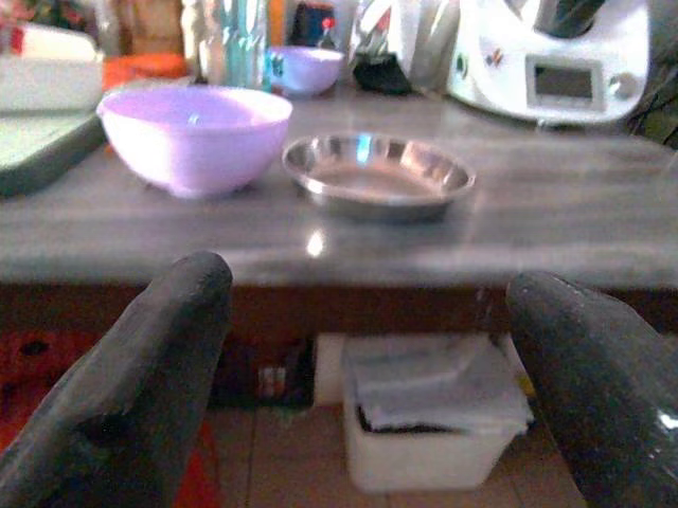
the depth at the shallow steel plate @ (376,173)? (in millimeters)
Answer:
The shallow steel plate @ (376,173) has a depth from the camera of 405 mm.
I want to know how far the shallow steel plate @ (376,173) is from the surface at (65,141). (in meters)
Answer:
The surface at (65,141) lies at a distance from the shallow steel plate @ (376,173) of about 0.280 m.
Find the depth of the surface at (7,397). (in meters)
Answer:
The distance from the camera to the surface at (7,397) is 0.500 m.
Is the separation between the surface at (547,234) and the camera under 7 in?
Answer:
no
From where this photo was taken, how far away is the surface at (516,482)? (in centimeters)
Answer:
The camera is separated from the surface at (516,482) by 93.8 cm.
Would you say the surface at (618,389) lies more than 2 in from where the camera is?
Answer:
yes
